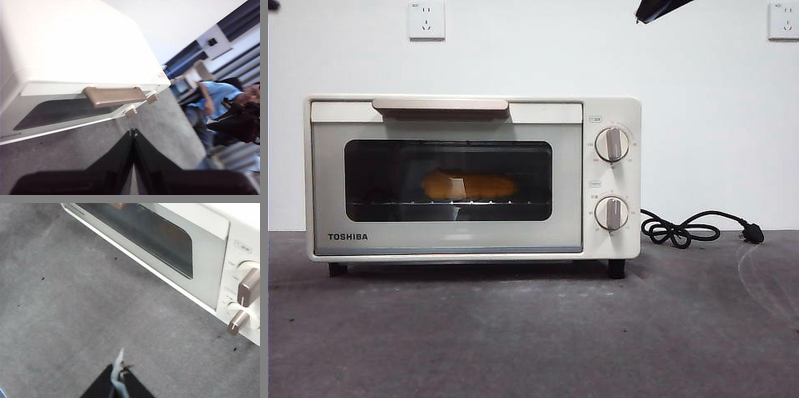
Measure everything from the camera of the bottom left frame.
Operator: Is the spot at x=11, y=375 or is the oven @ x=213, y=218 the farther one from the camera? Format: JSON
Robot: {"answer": "spot at x=11, y=375"}
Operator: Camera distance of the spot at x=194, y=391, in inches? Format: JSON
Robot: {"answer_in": 13.4}
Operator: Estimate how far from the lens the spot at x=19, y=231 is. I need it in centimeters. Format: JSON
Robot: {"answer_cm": 51.5}
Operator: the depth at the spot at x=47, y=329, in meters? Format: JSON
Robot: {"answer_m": 0.418}
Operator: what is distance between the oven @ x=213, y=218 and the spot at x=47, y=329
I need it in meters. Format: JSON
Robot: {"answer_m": 0.295}
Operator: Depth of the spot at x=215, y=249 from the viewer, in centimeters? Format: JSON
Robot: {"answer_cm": 24.2}
